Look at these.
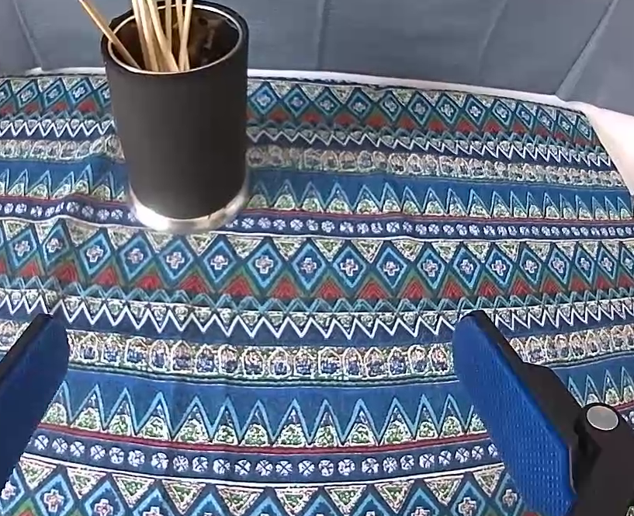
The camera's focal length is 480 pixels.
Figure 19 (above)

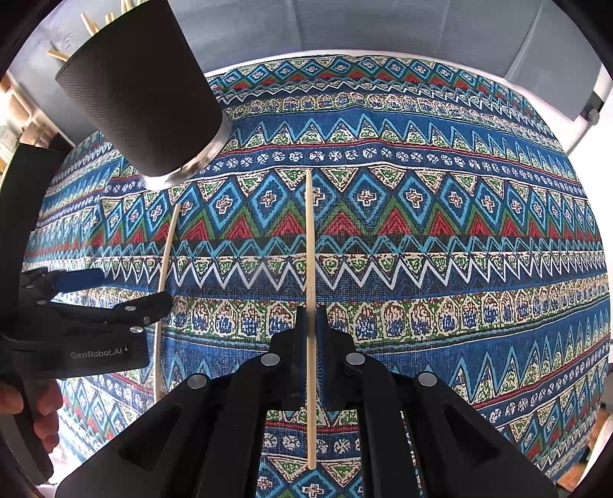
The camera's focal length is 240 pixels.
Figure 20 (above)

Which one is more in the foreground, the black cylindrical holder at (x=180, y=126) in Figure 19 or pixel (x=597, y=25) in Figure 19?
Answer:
The black cylindrical holder at (x=180, y=126) in Figure 19
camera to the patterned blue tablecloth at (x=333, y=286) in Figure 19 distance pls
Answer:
40.1 centimetres
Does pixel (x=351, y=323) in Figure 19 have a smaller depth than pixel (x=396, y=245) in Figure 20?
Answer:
No
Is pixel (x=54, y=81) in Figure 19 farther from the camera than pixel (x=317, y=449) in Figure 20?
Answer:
Yes
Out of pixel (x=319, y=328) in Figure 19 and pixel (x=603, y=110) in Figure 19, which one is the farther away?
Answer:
Pixel (x=603, y=110) in Figure 19
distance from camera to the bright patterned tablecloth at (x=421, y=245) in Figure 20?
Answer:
14.8 centimetres
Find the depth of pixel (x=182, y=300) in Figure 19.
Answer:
36.9 centimetres
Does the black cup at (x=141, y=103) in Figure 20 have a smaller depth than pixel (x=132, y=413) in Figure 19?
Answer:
Yes
